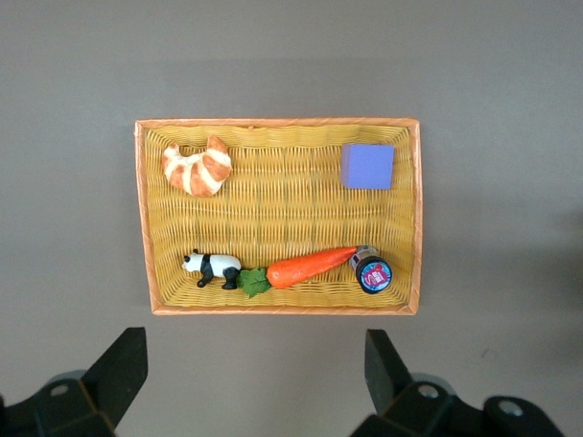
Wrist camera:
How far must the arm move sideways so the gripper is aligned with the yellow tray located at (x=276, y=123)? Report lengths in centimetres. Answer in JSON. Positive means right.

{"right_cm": 0.6}

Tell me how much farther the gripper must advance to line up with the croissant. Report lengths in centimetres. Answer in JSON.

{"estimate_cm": 37.7}

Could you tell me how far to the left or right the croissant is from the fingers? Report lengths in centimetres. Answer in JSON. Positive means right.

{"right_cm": -10.7}

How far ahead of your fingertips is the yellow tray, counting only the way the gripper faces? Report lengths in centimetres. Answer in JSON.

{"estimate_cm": 36.4}

